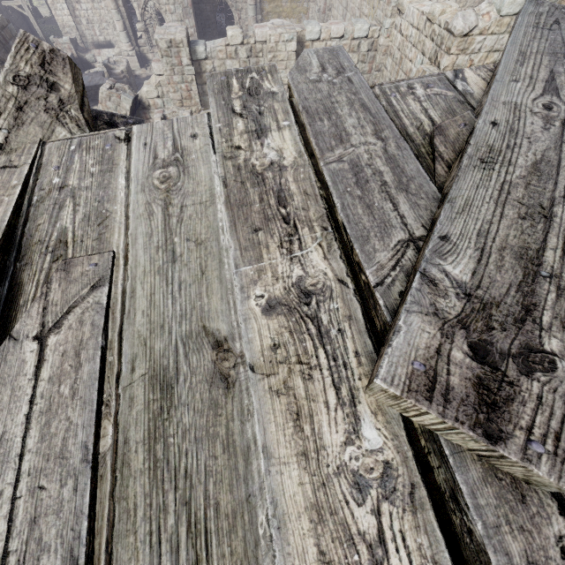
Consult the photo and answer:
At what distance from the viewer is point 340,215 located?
1465mm

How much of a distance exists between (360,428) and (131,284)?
1260 mm

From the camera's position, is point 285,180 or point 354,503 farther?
point 285,180

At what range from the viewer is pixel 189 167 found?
5.96 ft

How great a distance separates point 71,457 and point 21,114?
227 cm

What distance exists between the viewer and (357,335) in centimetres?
124

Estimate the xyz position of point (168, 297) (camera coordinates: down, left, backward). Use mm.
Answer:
(73, 571, -1411)

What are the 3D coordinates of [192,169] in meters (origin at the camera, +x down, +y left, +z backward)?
(-0.72, 0.57, -1.81)

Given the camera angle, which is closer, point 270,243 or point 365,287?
point 365,287

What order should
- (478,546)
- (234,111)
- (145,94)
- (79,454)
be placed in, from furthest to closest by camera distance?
1. (145,94)
2. (234,111)
3. (79,454)
4. (478,546)

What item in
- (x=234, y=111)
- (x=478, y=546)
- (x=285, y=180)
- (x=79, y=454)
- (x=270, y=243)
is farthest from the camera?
(x=234, y=111)

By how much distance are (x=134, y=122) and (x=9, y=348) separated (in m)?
2.20

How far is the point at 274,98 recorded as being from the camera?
2.04 m

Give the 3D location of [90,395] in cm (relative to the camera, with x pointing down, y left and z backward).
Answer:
(47, 80, -118)

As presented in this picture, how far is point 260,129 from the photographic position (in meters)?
1.92

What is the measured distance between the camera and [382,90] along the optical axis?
6.83 feet

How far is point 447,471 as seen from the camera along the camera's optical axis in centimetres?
94

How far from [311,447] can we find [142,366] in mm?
798

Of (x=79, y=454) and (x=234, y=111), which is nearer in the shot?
(x=79, y=454)

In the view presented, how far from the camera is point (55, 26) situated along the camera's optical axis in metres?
31.1

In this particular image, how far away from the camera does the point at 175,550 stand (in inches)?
38.4

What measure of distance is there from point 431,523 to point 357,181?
151 cm

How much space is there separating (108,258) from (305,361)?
116 centimetres
